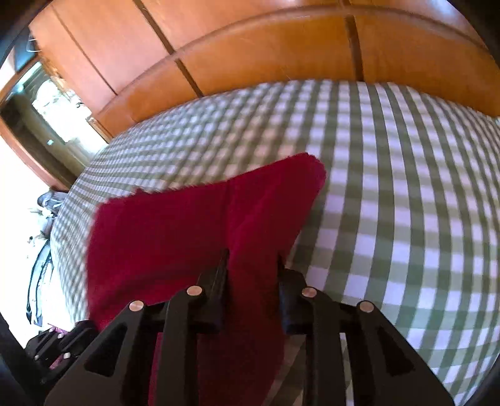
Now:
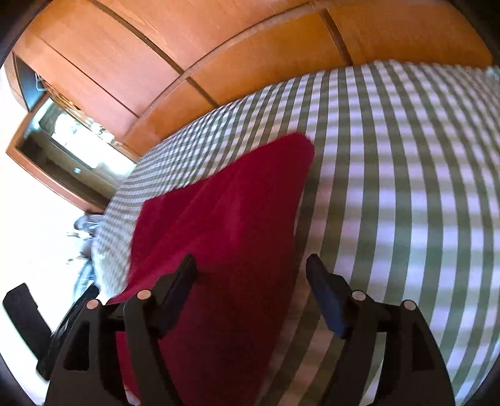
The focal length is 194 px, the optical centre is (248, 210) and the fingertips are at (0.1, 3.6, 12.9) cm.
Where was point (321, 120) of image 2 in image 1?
[328, 137]
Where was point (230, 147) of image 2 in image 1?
[208, 146]
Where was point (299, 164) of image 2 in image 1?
[308, 190]
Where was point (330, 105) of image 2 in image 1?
[340, 122]
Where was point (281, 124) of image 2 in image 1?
[276, 130]
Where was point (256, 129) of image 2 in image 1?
[242, 130]
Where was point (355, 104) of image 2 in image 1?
[369, 127]
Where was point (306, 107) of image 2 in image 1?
[309, 118]
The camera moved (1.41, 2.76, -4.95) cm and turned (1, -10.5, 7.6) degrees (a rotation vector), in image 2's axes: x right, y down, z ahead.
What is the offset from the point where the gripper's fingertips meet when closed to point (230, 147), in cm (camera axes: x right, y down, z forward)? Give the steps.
Match in image 1: (208, 146)
Lens distortion: small
Without the rotation = (208, 146) rotated by (-1, 10.5, -7.6) degrees = (237, 155)
Parallax in y = 155 - 147 = 8 px, too small to triangulate
Depth ~ 32.5 cm
Right of the camera ~ -3.2 cm
Down from the camera ~ -10.9 cm
From the fingertips = (right, down, depth) - fingertips = (-3.2, -10.9, 32.5) - (0.1, 3.6, 12.9) = (-3.3, -14.5, 19.6) cm
Would the fingertips close on that exact spot? no
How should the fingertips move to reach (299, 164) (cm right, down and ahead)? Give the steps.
Match in image 1: (308, 190)
Lens distortion: small
Without the rotation = (308, 190) rotated by (-1, 10.5, -7.6) degrees = (346, 181)
Parallax in x = 346 - 299 = 47 px
Pixels from centre = 346 - 248 = 98 px
Depth = (focal length * move right - pixels from centre * move ahead) / parallax = (194 * 1.41 - 98 * (-4.95)) / 47 = (273.54 - (-485.1)) / 47 = 758.64 / 47 = 16.1 cm
Right of the camera ~ 4.4 cm
Down from the camera ~ -3.9 cm
From the fingertips = (right, down, depth) - fingertips = (4.4, -3.9, 16.1) - (0.1, 3.6, 12.9) = (4.3, -7.5, 3.2) cm
Would the fingertips close on that exact spot? no
